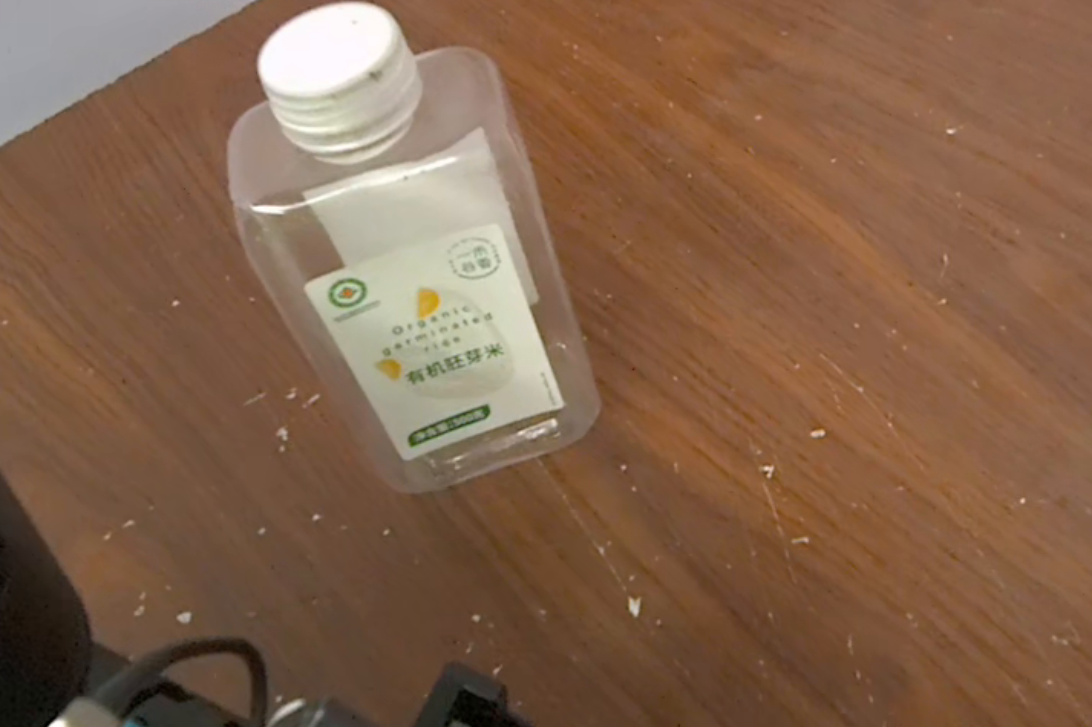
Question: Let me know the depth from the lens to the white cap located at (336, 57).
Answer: 27.9 centimeters

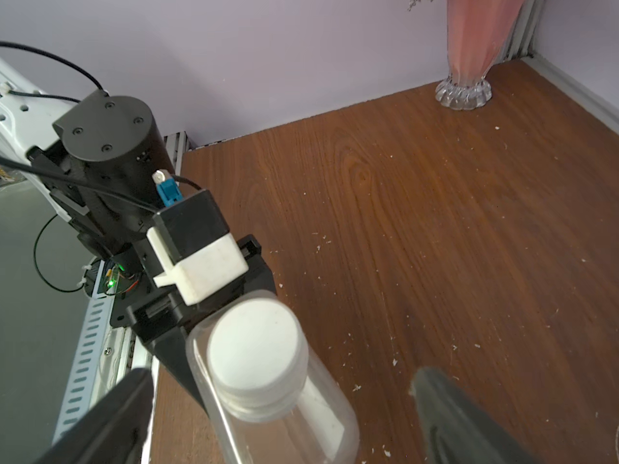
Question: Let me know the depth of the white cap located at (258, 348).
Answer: 12.2 centimeters

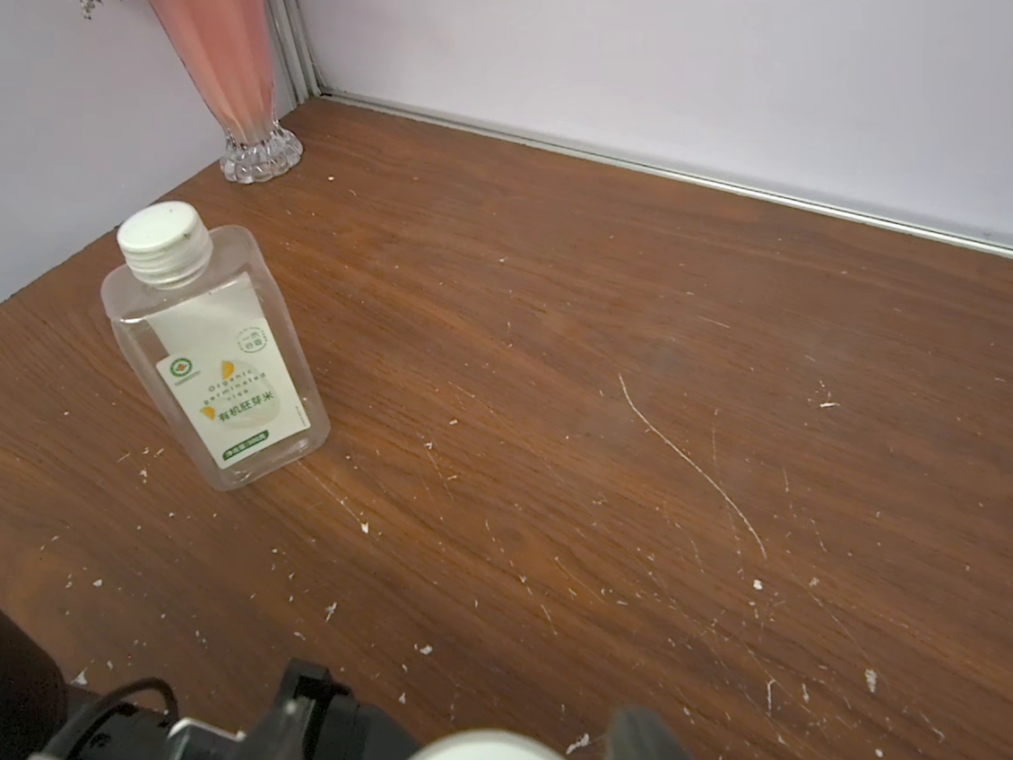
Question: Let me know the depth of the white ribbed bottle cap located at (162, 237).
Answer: 29.7 centimeters

